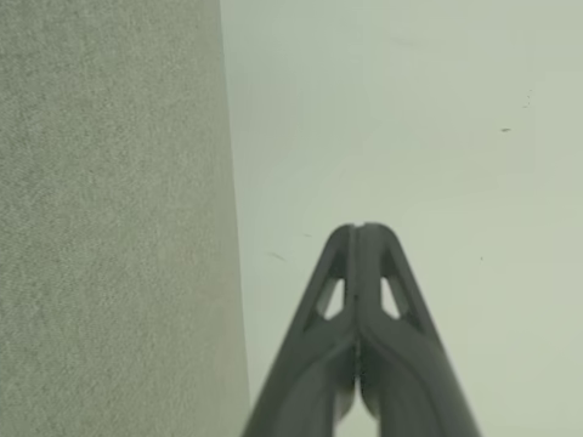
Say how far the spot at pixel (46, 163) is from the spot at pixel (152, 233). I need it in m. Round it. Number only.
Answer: 0.08
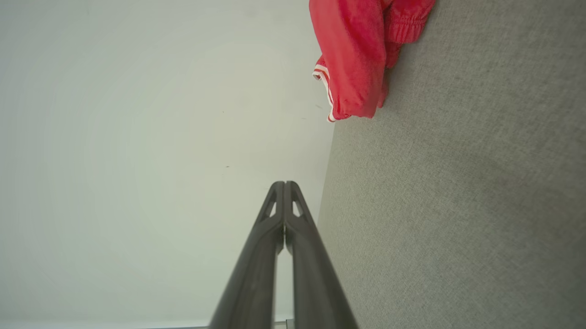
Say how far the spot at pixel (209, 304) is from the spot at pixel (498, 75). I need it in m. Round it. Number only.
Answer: 0.97
